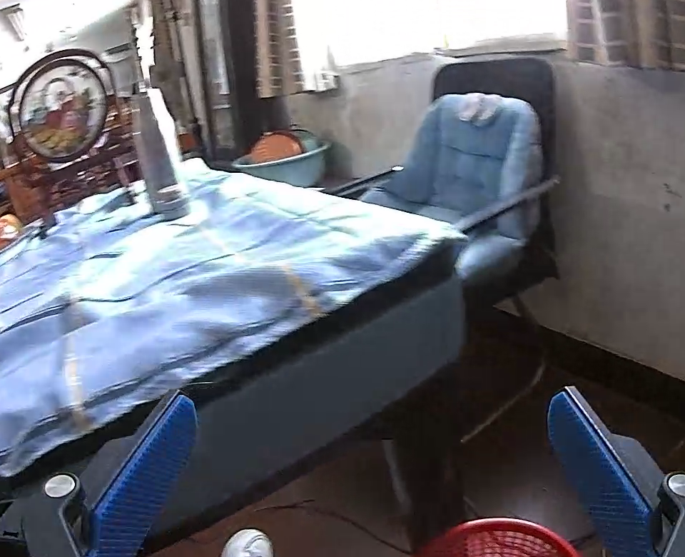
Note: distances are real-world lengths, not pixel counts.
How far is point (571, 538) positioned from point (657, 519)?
0.95 m

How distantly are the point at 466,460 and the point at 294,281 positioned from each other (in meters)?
0.92

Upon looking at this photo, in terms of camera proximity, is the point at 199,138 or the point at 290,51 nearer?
the point at 290,51

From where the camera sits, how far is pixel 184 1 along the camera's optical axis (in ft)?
7.26

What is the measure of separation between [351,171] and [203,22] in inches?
51.77

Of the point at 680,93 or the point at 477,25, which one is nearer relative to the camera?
the point at 680,93

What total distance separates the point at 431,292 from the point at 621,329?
0.94 m

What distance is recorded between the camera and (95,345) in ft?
0.83

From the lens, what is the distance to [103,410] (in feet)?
0.70

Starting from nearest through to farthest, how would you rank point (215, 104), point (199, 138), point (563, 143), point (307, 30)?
point (563, 143) → point (307, 30) → point (215, 104) → point (199, 138)

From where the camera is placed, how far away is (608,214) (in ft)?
3.03

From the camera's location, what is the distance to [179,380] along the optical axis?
0.23m

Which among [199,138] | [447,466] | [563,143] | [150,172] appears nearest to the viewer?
[447,466]

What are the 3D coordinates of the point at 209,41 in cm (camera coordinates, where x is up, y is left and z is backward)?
(127.2, 74.5, -206.9)

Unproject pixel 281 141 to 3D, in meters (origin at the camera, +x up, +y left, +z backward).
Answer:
(0.530, 0.243, -1.653)

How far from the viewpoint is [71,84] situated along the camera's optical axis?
0.72m

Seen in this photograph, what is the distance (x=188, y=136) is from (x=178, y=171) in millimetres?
2419

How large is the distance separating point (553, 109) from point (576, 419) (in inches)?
38.76

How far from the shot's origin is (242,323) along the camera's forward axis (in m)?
0.26

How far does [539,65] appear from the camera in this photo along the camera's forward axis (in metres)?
0.86

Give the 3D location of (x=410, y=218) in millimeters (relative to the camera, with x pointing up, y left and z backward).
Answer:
(52, -58, -372)

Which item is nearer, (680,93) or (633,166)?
(680,93)

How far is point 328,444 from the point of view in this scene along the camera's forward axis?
324mm
